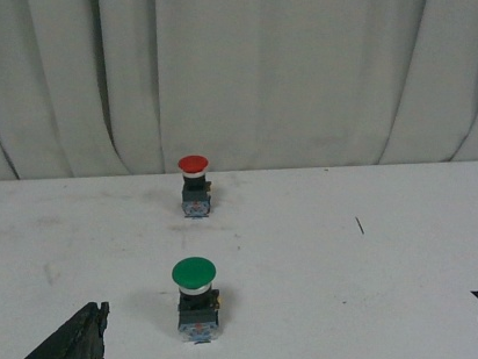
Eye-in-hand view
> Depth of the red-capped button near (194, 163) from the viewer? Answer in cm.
Approximately 58.3 centimeters.
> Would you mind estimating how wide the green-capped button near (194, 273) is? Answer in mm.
It measures about 36 millimeters.
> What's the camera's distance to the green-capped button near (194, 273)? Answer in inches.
Maybe 16.0 inches.
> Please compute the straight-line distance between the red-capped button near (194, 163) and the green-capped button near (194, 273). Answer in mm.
Roughly 210 millimeters in a straight line.
